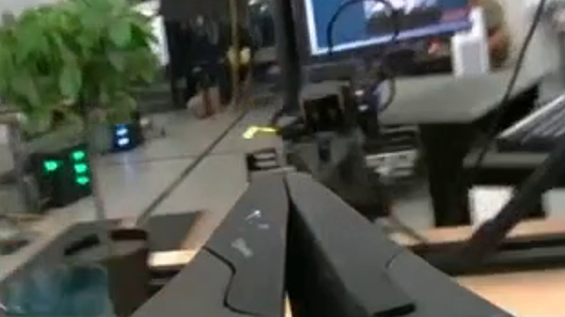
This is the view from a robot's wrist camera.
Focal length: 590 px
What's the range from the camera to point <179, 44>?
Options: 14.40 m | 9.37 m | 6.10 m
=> 6.10 m
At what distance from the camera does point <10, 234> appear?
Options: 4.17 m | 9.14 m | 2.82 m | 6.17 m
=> 4.17 m
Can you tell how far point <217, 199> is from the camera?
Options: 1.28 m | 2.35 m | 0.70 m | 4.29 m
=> 4.29 m
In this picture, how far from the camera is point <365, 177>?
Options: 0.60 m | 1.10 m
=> 0.60 m
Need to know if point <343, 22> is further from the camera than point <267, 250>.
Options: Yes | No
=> Yes
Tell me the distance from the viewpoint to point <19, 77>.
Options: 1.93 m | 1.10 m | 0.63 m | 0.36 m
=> 0.63 m
